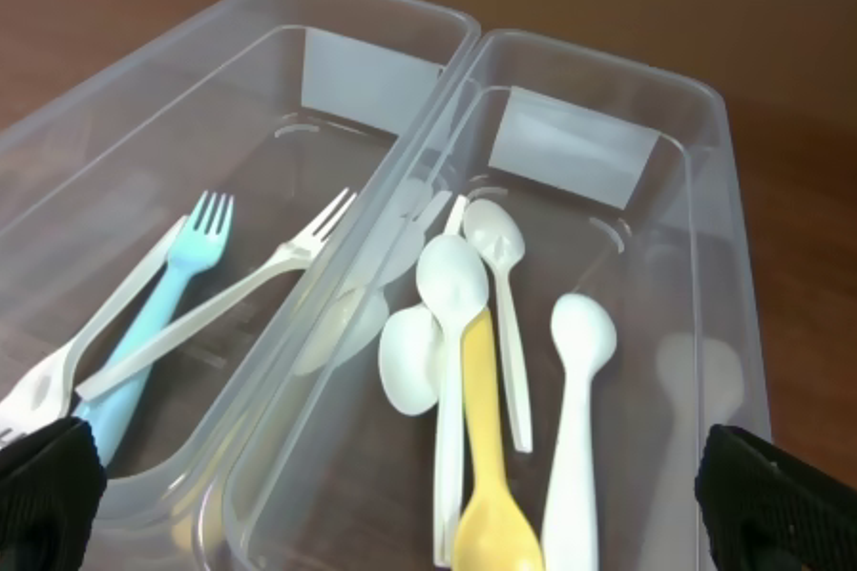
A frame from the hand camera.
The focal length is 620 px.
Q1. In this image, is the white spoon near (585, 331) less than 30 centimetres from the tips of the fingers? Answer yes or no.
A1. Yes.

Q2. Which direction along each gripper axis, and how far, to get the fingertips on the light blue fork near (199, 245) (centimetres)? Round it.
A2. 10 centimetres left, 7 centimetres down, 21 centimetres forward.

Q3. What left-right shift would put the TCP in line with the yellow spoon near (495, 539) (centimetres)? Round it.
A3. 3 centimetres right.

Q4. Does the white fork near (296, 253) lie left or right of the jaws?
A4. Left.

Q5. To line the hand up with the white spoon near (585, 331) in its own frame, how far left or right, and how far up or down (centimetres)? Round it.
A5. 9 centimetres right, 10 centimetres down.

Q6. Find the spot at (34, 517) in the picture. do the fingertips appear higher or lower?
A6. Higher.

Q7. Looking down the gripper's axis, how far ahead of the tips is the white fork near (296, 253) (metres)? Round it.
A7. 0.21 metres.

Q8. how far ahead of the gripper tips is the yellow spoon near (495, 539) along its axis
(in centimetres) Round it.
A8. 8 centimetres.

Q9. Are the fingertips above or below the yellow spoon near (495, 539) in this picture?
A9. Above.

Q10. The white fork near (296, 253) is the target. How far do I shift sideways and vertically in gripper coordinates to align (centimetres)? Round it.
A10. 5 centimetres left, 8 centimetres down.

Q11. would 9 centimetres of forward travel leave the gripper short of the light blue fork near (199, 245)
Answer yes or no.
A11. Yes.

